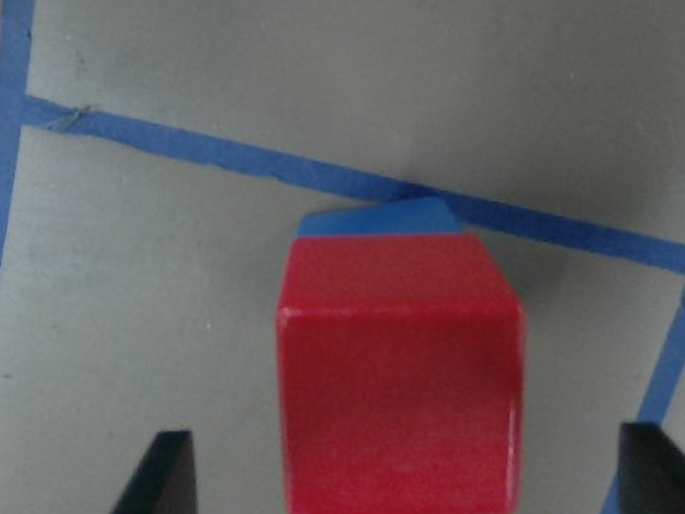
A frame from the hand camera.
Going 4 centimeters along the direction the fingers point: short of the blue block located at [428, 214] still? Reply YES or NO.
YES
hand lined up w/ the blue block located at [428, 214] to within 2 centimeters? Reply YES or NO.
NO
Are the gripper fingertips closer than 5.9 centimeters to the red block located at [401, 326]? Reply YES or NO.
YES
